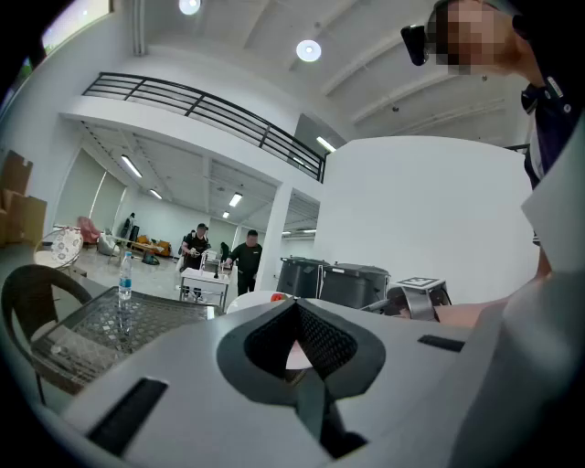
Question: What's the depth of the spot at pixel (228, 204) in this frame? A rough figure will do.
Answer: ~4.4 metres.

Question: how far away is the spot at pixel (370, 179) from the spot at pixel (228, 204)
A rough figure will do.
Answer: ~4.3 metres.

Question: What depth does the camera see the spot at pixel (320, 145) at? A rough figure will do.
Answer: ~4.0 metres.

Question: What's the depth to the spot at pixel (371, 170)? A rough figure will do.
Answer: ~2.0 metres.

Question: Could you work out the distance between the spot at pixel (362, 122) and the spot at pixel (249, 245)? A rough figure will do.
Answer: ~4.7 metres.

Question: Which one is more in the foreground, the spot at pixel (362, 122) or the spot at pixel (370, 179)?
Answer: The spot at pixel (370, 179).

